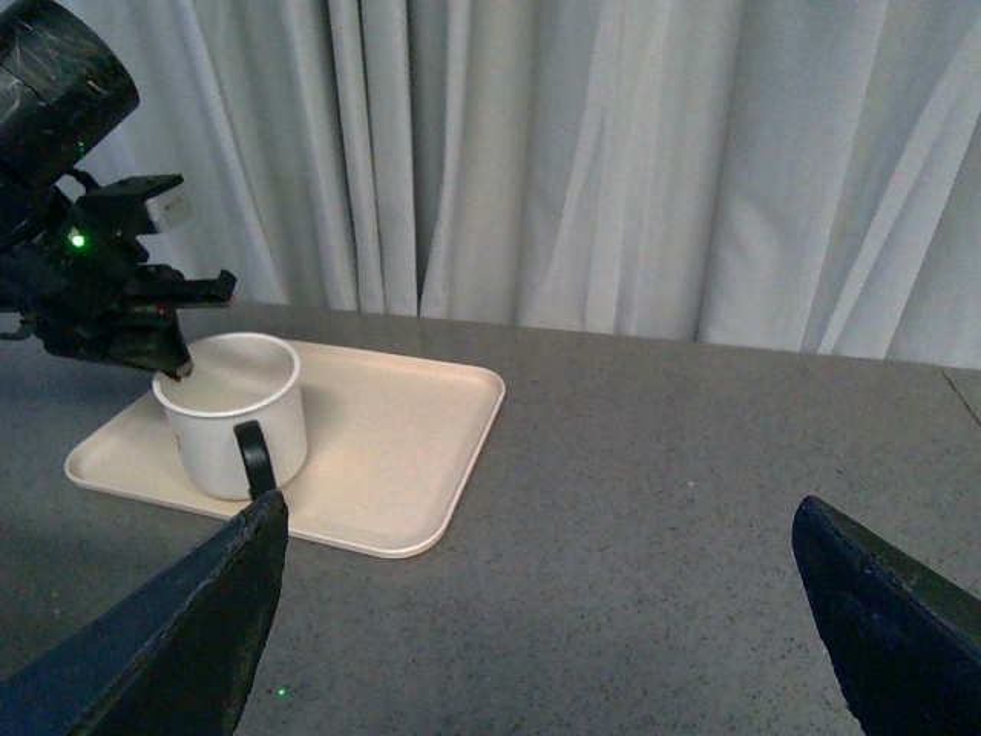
To be in line with the mug, the fingertips should slide 158 millimetres left.
The forward offset of the mug from the gripper's fingertips along the tool axis is 244 millimetres.
